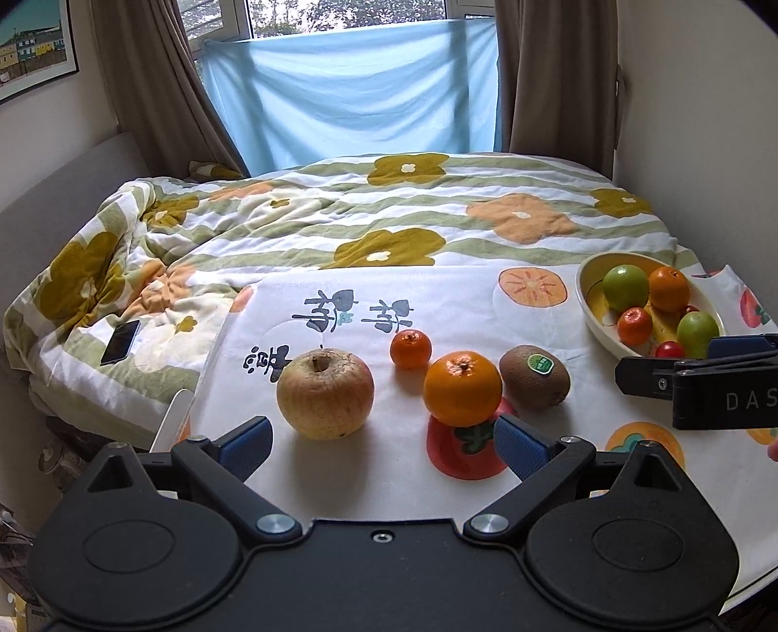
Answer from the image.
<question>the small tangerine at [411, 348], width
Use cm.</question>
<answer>Approximately 3.8 centimeters.</answer>
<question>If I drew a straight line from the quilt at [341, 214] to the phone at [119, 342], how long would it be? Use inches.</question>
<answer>It's about 27.2 inches.</answer>
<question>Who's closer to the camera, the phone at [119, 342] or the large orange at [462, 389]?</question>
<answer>The large orange is closer.</answer>
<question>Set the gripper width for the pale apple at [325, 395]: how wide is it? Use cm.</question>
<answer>The pale apple at [325, 395]: about 7.1 centimeters.</answer>
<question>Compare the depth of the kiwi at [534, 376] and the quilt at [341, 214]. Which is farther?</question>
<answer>Probably the quilt.</answer>
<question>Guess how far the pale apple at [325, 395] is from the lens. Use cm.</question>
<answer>The pale apple at [325, 395] sits about 24.3 centimeters away.</answer>
